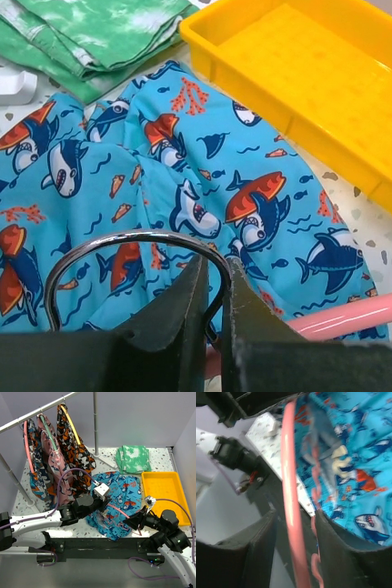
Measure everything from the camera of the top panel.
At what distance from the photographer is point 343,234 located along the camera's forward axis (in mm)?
339

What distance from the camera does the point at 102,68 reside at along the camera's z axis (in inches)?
17.19

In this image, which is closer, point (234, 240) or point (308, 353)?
point (308, 353)

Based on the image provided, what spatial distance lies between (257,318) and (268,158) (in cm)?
31.3

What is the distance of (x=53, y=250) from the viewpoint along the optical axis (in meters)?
0.34

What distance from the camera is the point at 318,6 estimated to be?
53.6cm

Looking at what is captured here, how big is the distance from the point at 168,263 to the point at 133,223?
50 mm

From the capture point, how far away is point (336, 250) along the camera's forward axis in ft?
1.10

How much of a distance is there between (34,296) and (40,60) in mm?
299

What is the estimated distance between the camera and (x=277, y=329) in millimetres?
74

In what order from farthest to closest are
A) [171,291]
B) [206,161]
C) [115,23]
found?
[115,23], [206,161], [171,291]

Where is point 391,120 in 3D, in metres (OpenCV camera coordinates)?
(0.268, -0.104, 0.461)

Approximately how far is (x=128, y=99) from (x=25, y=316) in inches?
9.96

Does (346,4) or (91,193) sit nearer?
(91,193)

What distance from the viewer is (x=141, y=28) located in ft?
1.52

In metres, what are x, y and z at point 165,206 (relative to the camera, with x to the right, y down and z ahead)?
(-0.028, 0.010, 0.343)

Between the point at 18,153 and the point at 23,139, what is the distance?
17mm

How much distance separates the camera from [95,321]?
304mm

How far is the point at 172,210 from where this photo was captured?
0.34 metres

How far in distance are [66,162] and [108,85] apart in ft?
0.49

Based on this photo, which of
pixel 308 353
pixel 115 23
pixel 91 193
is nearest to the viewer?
pixel 308 353

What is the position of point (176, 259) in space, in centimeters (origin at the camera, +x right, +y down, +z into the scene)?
(-1.8, 6.1, 34.2)

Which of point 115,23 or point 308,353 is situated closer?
point 308,353
